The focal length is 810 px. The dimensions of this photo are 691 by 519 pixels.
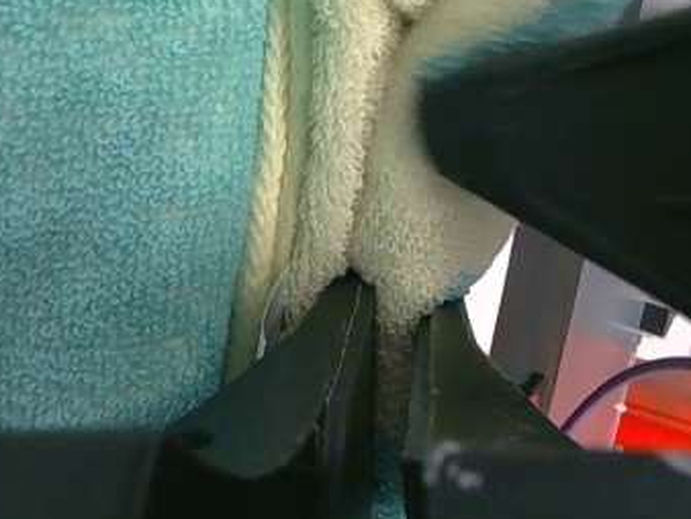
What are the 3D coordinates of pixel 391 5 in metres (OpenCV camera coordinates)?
(0.007, -0.037, 0.114)

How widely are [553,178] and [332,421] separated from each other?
49mm

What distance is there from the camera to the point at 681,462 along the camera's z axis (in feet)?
0.105

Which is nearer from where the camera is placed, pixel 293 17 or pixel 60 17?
pixel 60 17

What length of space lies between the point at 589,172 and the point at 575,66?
0.048 ft

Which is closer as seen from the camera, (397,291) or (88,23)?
(88,23)

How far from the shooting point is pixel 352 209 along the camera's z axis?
0.126m

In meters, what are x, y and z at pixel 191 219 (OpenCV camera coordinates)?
(-0.021, -0.006, 0.114)

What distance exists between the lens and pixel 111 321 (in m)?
0.108

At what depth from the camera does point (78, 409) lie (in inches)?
4.27

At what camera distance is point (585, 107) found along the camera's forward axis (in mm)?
103

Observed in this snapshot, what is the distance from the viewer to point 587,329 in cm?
50.2

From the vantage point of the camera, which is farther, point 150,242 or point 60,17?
point 150,242

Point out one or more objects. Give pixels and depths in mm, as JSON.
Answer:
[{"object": "towel", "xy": [17, 64], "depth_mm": 84}]

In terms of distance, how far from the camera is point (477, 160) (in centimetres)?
11.3

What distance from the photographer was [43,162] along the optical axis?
91 millimetres

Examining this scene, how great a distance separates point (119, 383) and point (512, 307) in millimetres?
223

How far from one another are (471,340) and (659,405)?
3.657ft
